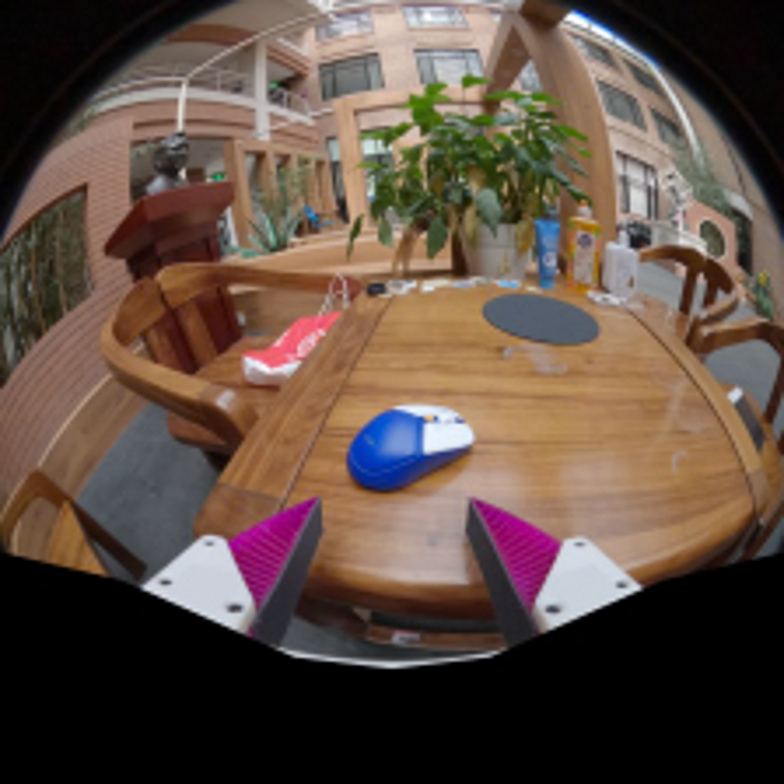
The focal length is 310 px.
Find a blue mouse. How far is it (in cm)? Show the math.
Position in the image: (400, 446)
Endpoints: (390, 410), (422, 473)
Apparent size = √((422 − 390)² + (473 − 410)²) = 71 px
Physical size ≈ 5.6 cm
Distance from the camera = focal length × physical size / apparent size = 310 × 5.6 / 71 = 24.5 cm
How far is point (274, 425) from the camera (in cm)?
31.4
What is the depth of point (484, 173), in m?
0.861
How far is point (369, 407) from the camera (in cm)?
32.4
